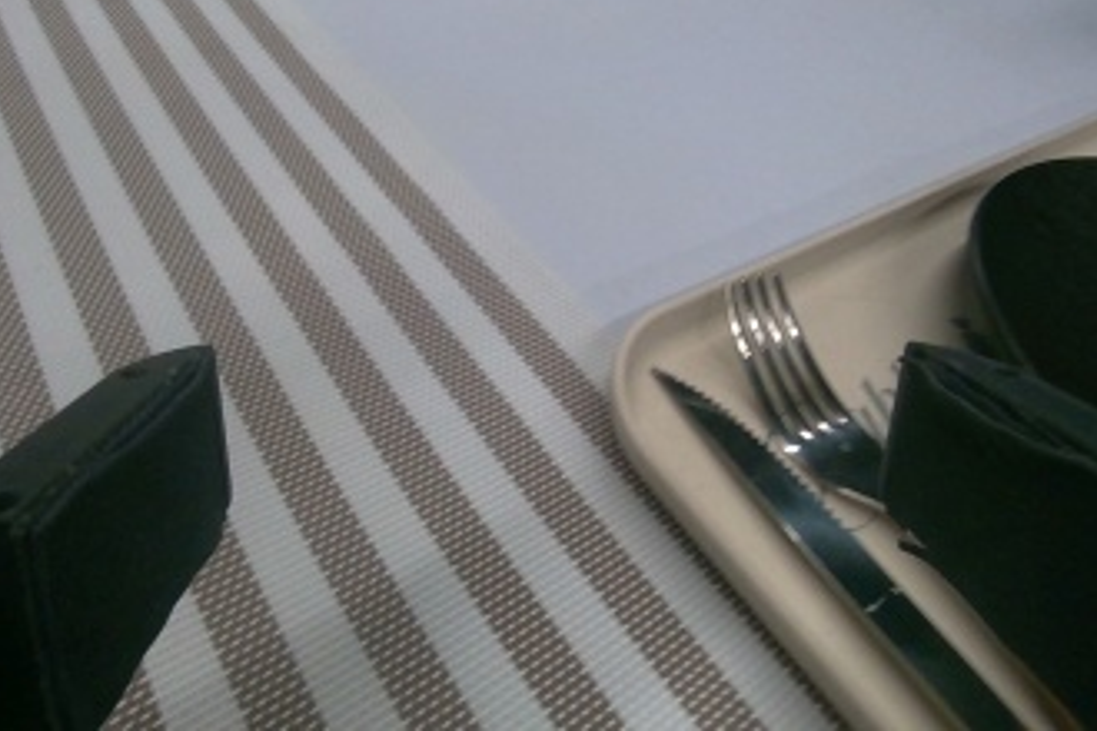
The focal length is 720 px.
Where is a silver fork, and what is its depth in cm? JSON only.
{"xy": [829, 440], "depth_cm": 17.9}
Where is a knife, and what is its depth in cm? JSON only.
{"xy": [812, 529], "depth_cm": 15.9}
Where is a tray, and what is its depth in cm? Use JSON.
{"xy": [875, 277], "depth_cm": 22.4}
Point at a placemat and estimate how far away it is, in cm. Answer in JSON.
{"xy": [98, 177], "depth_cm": 21.0}
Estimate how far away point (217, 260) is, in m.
0.194
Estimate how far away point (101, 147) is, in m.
0.219
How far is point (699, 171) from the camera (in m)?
0.259
